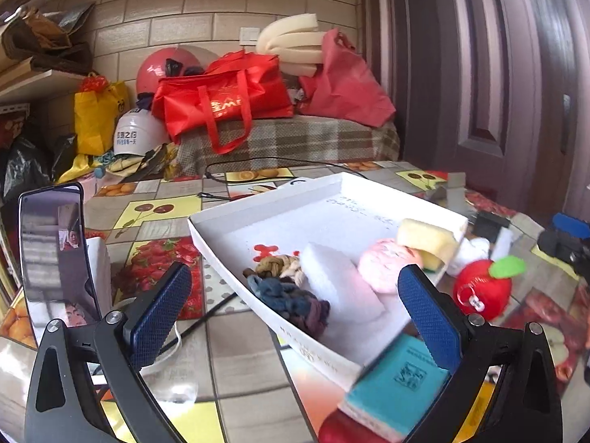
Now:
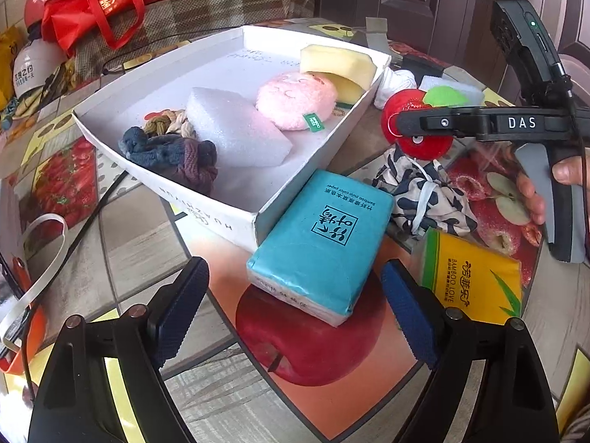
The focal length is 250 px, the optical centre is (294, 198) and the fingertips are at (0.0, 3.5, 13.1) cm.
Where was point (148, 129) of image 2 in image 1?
[265, 267]
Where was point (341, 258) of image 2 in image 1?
[412, 400]
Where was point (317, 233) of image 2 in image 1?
[397, 381]
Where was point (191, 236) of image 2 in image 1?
[294, 366]
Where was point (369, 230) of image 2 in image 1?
[434, 382]
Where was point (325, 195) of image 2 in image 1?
[406, 354]
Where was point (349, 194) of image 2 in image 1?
[422, 355]
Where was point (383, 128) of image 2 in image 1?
[454, 296]
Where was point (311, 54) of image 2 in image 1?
[408, 231]
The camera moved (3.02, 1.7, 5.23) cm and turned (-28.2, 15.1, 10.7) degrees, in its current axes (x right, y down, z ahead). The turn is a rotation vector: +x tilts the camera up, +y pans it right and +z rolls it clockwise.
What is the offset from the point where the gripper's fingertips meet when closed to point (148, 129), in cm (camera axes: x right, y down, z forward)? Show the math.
In image 1: (265, 267)
Lens distortion: too large to triangulate
Estimated depth ≈ 16.8 cm
Right of the camera ≈ -11.6 cm
Down from the camera ≈ -5.5 cm
Offset = (right, down, depth) - fingertips = (-11.6, -5.5, 16.8) - (0.0, 3.5, 13.1) = (-11.6, -9.0, 3.7) cm
Between the fingers? no
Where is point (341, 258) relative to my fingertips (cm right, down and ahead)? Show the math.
In image 1: (412, 400)
Lens distortion: too large to triangulate
Estimated depth ≈ 10.6 cm
Right of the camera = (x - centre x) × depth / focal length = (341 - 294) × 10.6 / 250 = 2.0 cm
Down from the camera = (y - centre y) × depth / focal length = (258 - 198) × 10.6 / 250 = 2.5 cm
Offset = (right, down, depth) - fingertips = (2.0, 2.5, 10.6) - (0.0, 3.5, 13.1) = (2.0, -1.0, -2.5) cm
Between the fingers? maybe
